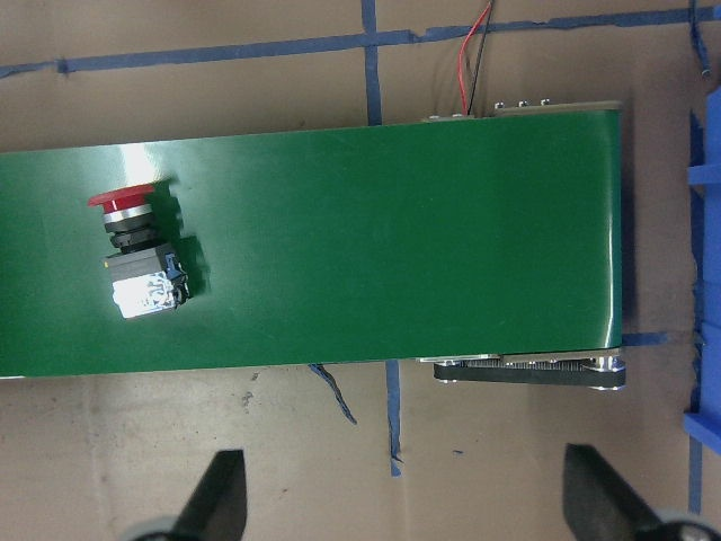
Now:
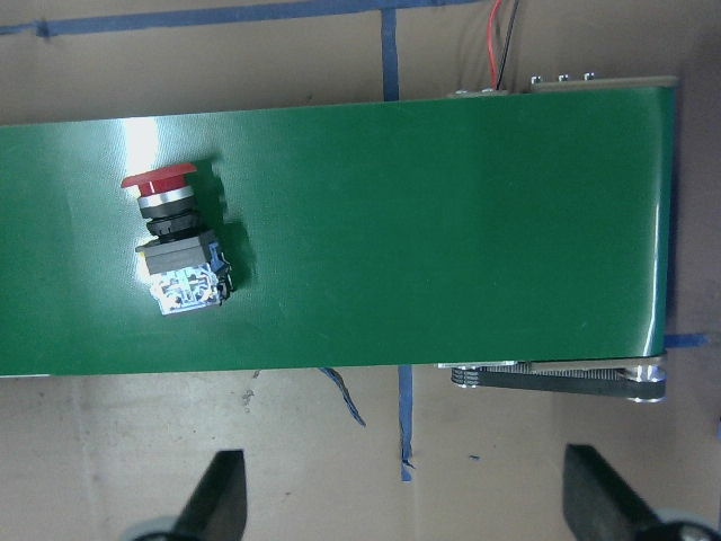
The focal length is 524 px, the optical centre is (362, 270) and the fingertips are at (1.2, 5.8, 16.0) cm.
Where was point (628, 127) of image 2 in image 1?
[580, 146]
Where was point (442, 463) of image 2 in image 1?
[428, 458]
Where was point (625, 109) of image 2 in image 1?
[577, 130]
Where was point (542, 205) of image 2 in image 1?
[505, 214]
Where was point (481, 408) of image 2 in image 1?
[464, 404]
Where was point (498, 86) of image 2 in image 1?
[469, 111]
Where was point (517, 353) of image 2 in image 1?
[490, 347]
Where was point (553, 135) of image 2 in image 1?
[515, 153]
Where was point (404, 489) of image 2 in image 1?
[395, 484]
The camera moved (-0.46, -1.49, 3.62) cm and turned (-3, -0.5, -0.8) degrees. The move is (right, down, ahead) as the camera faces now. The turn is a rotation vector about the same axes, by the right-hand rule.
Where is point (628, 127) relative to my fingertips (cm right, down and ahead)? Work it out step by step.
Same point in image 1: (580, 146)
Lens distortion: small
Corrected for the turn = (580, 146) rotated by (3, 0.5, 0.8) degrees = (590, 119)
Parallax in x = 590 - 628 = -38 px
Pixels from centre = 590 - 362 = 228 px
Depth = (focal length · move right - pixels from centre · move ahead) / parallax = (524 · (-0.46) - 228 · 3.62) / (-38) = (-241.04 - 825.36) / (-38) = -1066.4 / (-38) = 28.1 cm
Right of the camera = (x - centre x) · depth / focal length = (628 - 362) · 28.1 / 524 = 14.3 cm
Down from the camera = (y - centre y) · depth / focal length = (127 - 270) · 28.1 / 524 = -7.7 cm
From the fingertips = (right, down, depth) - fingertips = (14.3, -7.7, 28.1) - (1.2, 5.8, 16.0) = (13.1, -13.5, 12.1) cm
Between the fingers? no
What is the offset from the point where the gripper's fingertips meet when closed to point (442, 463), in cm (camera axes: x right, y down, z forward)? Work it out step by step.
Same point in image 1: (428, 458)
Lens distortion: small
Corrected for the turn = (428, 458) rotated by (3, 0.5, 0.8) degrees = (429, 429)
Parallax in y = 429 - 463 = -34 px
Pixels from centre = 429 - 270 = 159 px
Depth = (focal length · move down - pixels from centre · move ahead) / parallax = (524 · (-1.49) - 159 · 3.62) / (-34) = (-780.76 - 575.58) / (-34) = -1356.34 / (-34) = 39.9 cm
Right of the camera = (x - centre x) · depth / focal length = (442 - 362) · 39.9 / 524 = 6.1 cm
Down from the camera = (y - centre y) · depth / focal length = (463 - 270) · 39.9 / 524 = 14.7 cm
From the fingertips = (right, down, depth) - fingertips = (6.1, 14.7, 39.9) - (1.2, 5.8, 16.0) = (4.9, 8.9, 23.9) cm
Between the fingers? no
